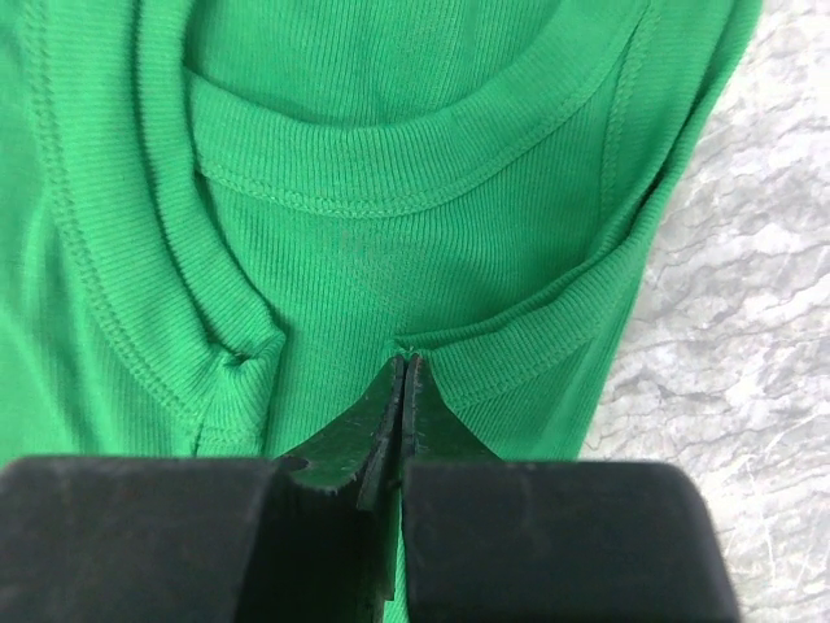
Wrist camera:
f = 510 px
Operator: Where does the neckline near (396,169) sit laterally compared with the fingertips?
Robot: 0.3 cm to the left
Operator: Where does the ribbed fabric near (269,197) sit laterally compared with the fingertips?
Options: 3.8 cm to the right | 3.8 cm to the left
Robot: 3.8 cm to the left
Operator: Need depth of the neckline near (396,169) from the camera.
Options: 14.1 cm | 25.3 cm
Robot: 14.1 cm
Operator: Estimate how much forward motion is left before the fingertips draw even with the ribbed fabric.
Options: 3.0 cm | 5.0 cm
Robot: 3.0 cm
